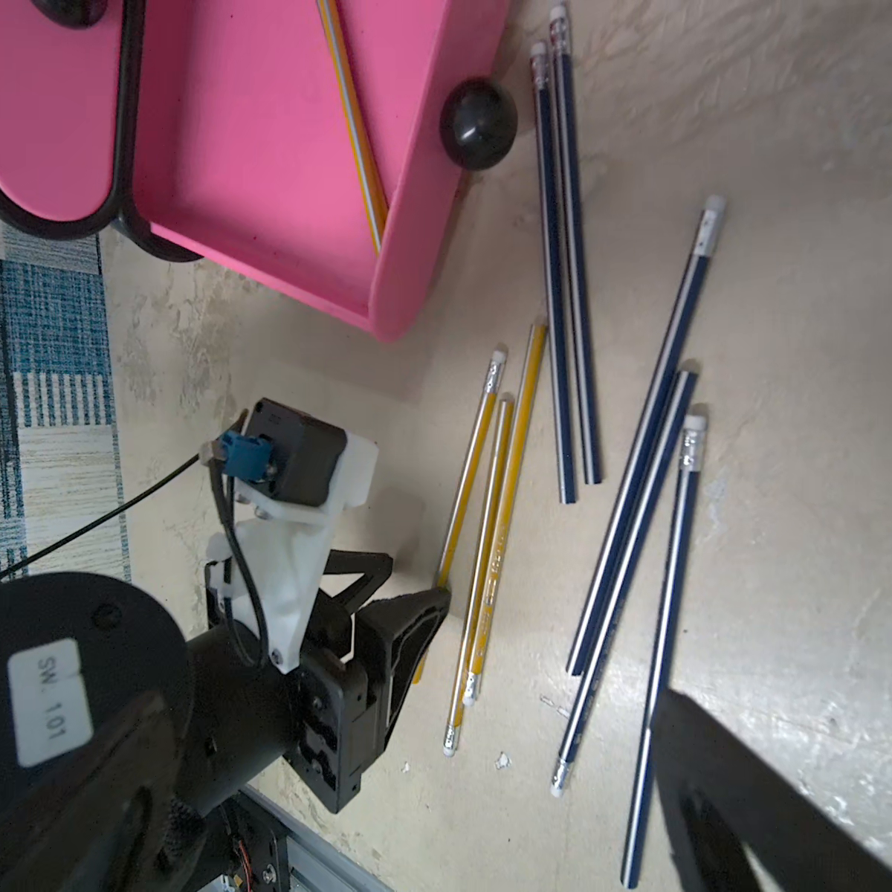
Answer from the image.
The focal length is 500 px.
Input: For a straight-on approach to the black knob seen at (481, 116), what lateral and vertical repositioning does the gripper need first? Report lengths in inches.
Output: 1.0 inches to the right, 4.2 inches up
Input: How far do I shift left or right to line up with the thin yellow wooden pencil seen at (505, 401)? Report lengths in inches.
Output: 1.8 inches to the right
Input: How far to go forward till I'm level with the thin yellow wooden pencil seen at (505, 401)? Report lengths in inches.
Output: 6.6 inches
Input: Depth estimate for the black knob seen at (481, 116), please. Report lengths in inches.
Output: 7.6 inches
